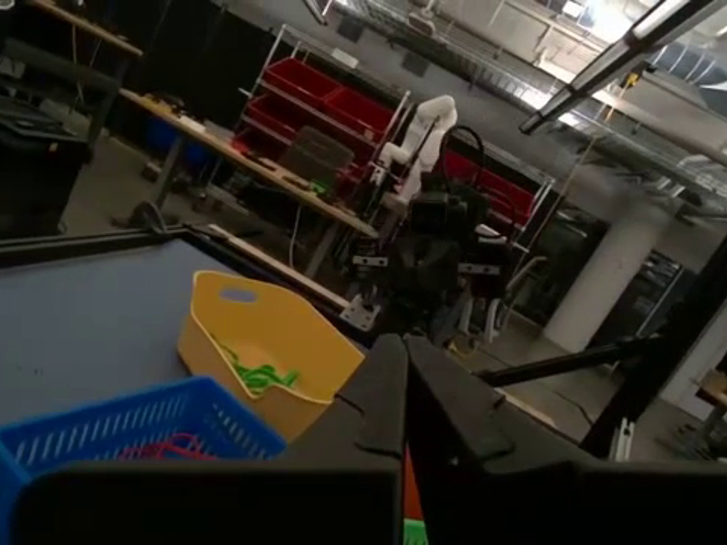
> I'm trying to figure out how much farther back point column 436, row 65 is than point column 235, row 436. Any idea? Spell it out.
four hundred twenty-four centimetres
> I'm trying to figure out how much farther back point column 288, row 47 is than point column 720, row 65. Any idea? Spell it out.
seventy centimetres
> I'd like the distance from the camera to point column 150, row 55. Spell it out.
three hundred eighty-two centimetres
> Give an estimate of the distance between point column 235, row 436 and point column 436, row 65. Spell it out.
four hundred seventy-eight centimetres
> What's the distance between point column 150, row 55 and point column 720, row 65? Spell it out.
four hundred fifteen centimetres
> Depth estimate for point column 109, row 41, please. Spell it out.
three hundred thirty-six centimetres
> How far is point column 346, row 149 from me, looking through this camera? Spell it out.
three hundred fifty-three centimetres
